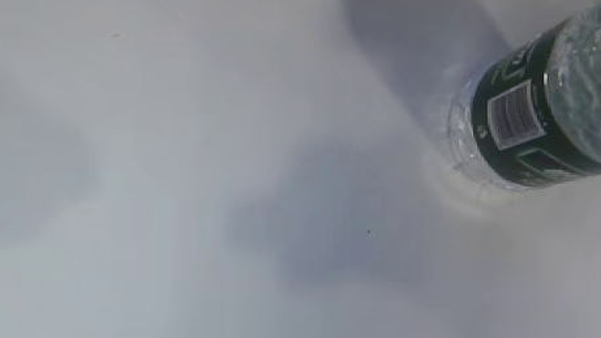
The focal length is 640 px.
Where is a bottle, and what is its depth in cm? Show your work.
Position in the image: (589, 99)
Opposite edges: (562, 23), (592, 174)
Size in the image = √((592 - 562)² + (174 - 23)²) = 154 px
Actual size ≈ 5.3 cm
Distance from the camera = focal length · actual size / size in the image = 640 · 5.3 / 154 = 22.0 cm
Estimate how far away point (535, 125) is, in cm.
22.6
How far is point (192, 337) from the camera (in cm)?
26.8
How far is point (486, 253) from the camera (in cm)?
29.6
